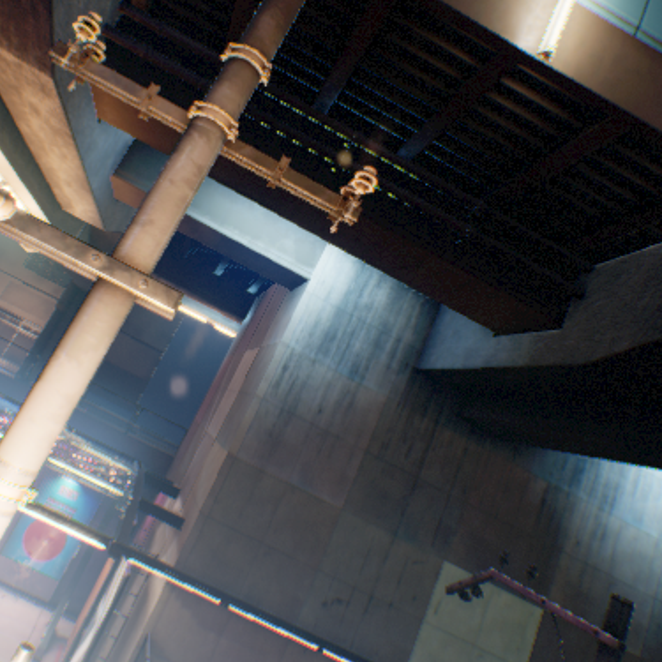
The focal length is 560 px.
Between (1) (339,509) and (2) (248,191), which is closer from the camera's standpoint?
(2) (248,191)

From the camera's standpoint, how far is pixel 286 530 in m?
14.5

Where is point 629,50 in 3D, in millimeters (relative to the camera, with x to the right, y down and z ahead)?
(3909, -3747, 7476)

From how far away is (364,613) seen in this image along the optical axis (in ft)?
49.1

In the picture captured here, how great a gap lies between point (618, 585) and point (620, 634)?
12380 mm

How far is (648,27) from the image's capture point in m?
7.57

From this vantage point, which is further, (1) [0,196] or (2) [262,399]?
(2) [262,399]

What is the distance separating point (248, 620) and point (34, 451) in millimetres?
13299

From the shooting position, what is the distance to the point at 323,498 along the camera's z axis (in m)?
14.9

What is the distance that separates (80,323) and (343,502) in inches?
525

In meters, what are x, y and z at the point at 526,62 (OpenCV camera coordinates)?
(2.48, -3.47, 7.13)

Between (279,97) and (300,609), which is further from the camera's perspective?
(300,609)

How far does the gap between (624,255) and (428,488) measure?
8.10 meters

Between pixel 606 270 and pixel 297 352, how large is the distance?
7.44 m

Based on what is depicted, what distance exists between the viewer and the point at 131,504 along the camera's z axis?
13.8 m

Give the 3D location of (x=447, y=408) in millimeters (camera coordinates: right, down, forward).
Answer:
(3029, 1961, 16054)

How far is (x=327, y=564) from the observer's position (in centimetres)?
1477

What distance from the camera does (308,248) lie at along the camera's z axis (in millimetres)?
15237

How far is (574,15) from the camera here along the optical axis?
23.9ft

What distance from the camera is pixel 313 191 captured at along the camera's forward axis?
2991mm

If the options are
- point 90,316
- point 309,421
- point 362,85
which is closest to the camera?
point 90,316

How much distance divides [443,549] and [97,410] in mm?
32422

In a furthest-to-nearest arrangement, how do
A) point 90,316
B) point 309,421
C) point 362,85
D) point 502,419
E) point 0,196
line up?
point 309,421
point 502,419
point 362,85
point 90,316
point 0,196
